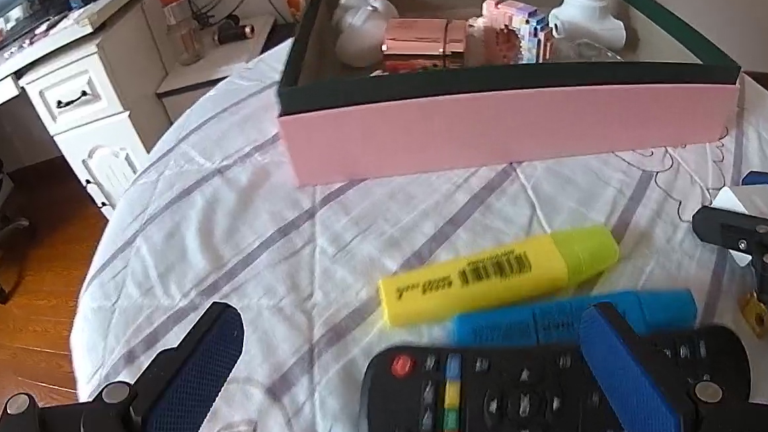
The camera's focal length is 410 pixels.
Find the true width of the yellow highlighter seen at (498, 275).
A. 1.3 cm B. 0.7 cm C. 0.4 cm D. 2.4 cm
D
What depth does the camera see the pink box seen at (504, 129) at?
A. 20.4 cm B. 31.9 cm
A
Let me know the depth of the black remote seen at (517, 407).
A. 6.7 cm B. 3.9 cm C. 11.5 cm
C
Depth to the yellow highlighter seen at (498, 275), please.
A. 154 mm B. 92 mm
A
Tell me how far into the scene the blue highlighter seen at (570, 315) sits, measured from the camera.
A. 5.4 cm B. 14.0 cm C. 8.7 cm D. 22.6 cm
B
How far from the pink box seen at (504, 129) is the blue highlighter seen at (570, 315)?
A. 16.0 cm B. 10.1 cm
B
